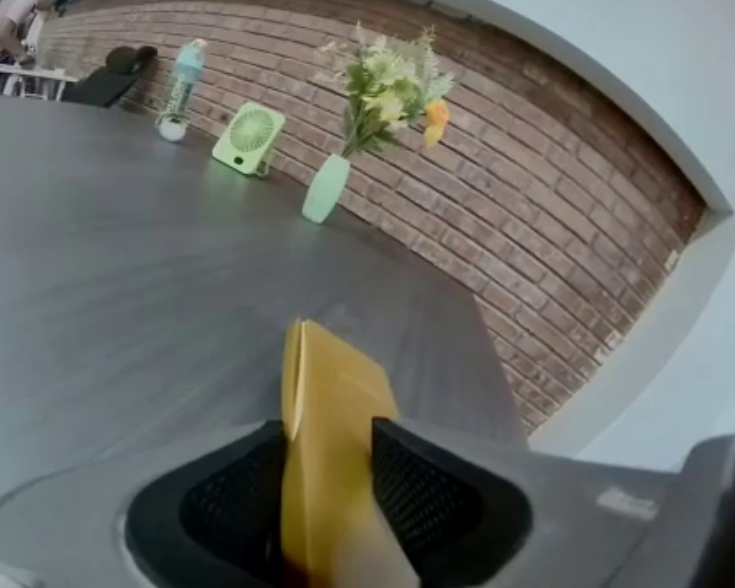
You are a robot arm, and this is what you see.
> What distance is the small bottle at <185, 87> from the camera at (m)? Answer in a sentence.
The small bottle at <185, 87> is at a depth of 0.511 m.
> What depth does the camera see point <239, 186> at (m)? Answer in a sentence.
The distance from the camera to point <239, 186> comes out to 0.447 m.
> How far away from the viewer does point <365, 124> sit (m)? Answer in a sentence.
The distance from the camera to point <365, 124> comes out to 0.391 m.
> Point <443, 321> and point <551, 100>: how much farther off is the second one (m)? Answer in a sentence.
Point <551, 100> sits deeper in the scene than point <443, 321>, by 0.157 m.
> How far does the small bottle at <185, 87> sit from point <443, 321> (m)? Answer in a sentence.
The 3D distance between point <443, 321> and the small bottle at <185, 87> comes to 0.856 m.
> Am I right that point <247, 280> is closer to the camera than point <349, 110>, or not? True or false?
true
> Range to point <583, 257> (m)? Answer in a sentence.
Looking through the camera, point <583, 257> is about 0.660 m away.
